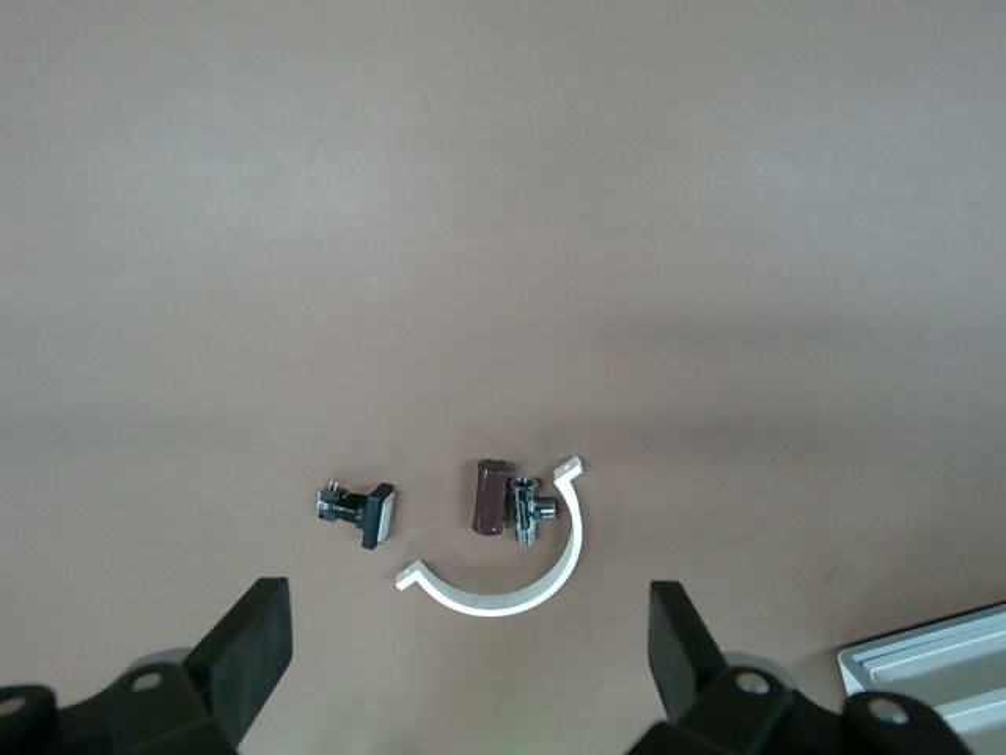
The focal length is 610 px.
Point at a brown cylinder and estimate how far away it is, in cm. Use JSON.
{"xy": [494, 472], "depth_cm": 51.7}
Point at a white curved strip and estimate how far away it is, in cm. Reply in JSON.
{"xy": [519, 601], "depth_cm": 55.1}
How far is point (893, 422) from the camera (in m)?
0.537
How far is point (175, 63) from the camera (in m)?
0.467
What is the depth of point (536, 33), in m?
0.465
